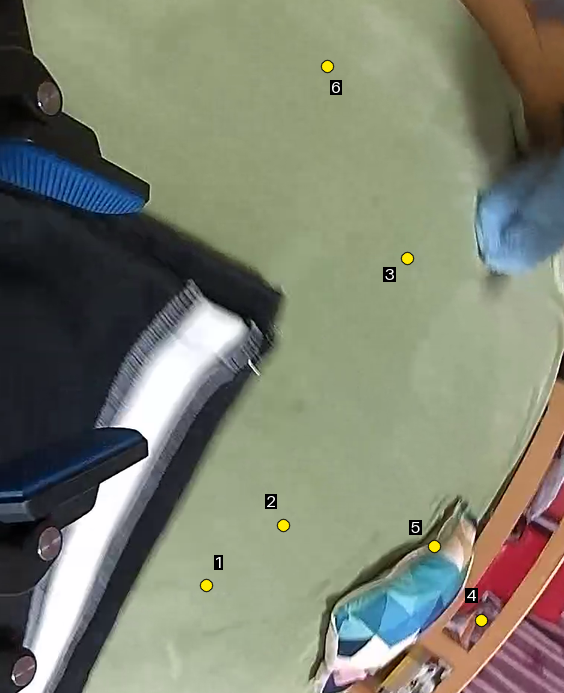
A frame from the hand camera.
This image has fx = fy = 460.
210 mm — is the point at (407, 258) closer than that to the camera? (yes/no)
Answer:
no
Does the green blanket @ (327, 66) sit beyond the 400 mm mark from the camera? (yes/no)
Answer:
no
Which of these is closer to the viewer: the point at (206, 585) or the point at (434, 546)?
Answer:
the point at (206, 585)
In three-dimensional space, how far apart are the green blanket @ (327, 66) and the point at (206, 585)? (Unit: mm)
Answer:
407 mm
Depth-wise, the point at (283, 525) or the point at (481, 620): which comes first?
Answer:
the point at (283, 525)
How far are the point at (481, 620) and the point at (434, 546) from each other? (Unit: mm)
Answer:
1795 mm
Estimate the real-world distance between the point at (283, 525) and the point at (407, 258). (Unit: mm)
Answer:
262 mm
